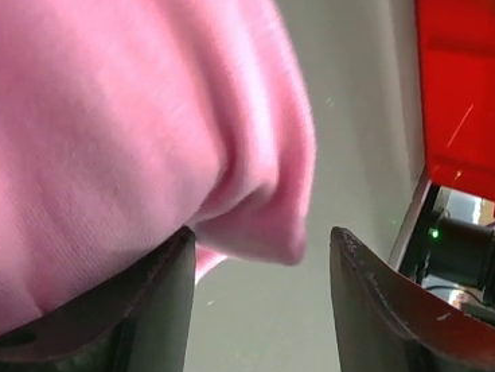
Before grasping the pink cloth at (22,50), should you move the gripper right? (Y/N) N
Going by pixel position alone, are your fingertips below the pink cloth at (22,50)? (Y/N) Y
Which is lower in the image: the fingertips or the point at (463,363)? the point at (463,363)
